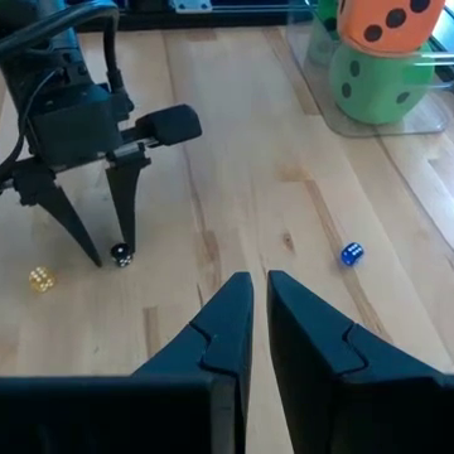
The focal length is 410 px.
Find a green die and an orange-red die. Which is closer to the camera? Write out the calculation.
Green die: at (380, 83), depth ~ 42.0 cm
Orange-red die: at (384, 25), depth ~ 37.3 cm
Compare the depths: 37.3 < 42.0
Answer: orange-red die
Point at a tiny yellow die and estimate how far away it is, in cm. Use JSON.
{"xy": [42, 278], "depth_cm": 31.7}
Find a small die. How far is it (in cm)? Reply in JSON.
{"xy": [352, 252], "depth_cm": 34.0}
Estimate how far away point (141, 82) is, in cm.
48.5
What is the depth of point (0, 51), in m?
0.20
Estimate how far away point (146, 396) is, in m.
0.04
